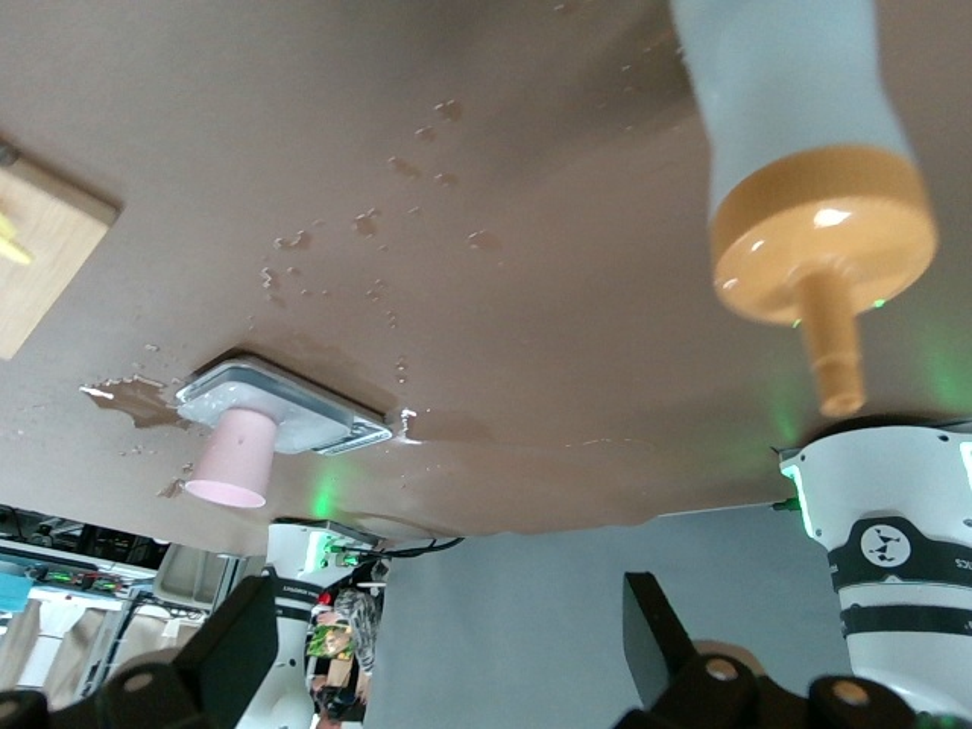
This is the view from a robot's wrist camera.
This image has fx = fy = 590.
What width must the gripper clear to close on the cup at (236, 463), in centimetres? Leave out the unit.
6.2
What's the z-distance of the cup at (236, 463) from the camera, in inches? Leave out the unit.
22.1
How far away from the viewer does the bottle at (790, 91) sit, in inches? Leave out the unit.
7.2
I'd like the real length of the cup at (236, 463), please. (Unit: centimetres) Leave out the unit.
10.0
